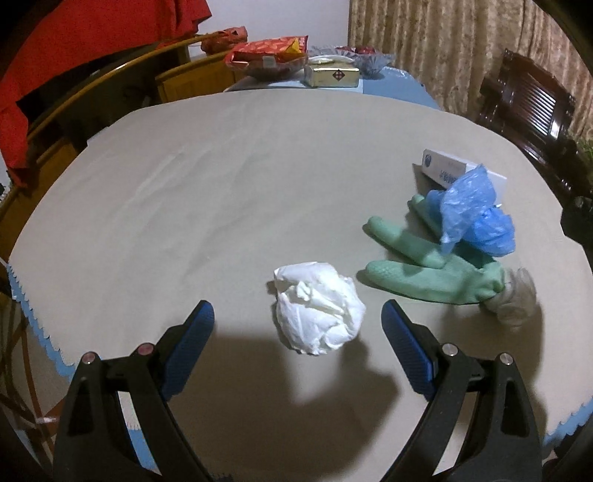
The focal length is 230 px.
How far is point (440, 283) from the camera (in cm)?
14.3
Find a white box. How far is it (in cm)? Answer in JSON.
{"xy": [444, 167], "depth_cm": 18.4}
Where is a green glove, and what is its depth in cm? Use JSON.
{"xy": [426, 274], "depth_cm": 14.6}
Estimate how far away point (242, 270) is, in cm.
17.4
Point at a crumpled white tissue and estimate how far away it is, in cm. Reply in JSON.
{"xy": [318, 308], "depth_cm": 11.7}
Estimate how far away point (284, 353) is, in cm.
13.6
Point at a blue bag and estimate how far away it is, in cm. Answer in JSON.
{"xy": [478, 219], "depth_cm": 12.8}
